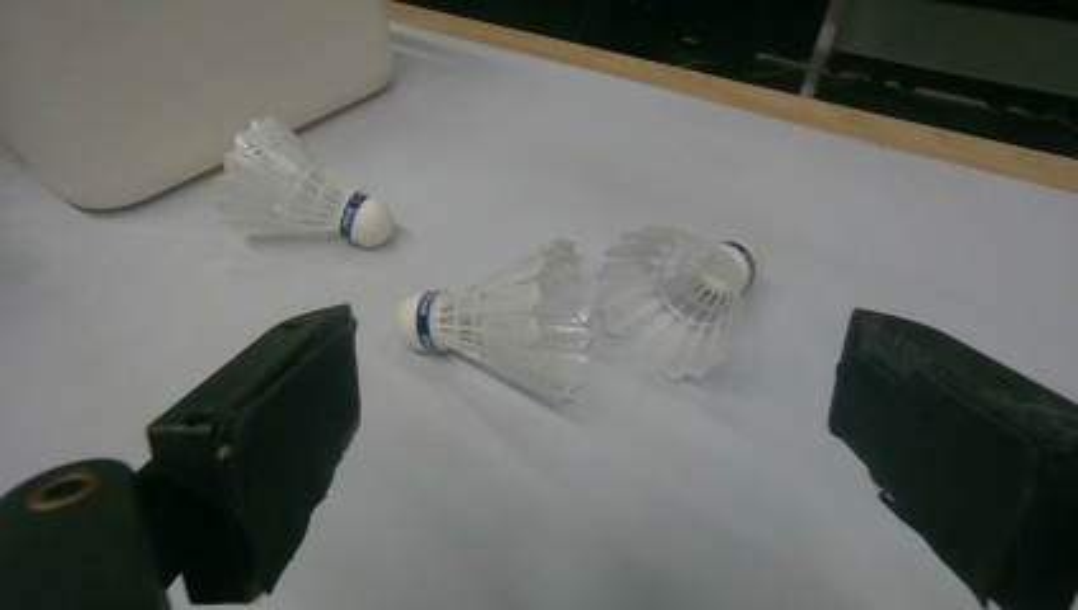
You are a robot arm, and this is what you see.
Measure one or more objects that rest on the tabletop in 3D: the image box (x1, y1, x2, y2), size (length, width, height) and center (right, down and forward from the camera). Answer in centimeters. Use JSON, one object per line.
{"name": "white shuttlecock", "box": [597, 226, 758, 381], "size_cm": [7.2, 5.1, 4.0], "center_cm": [6.8, -0.1, 24.1]}

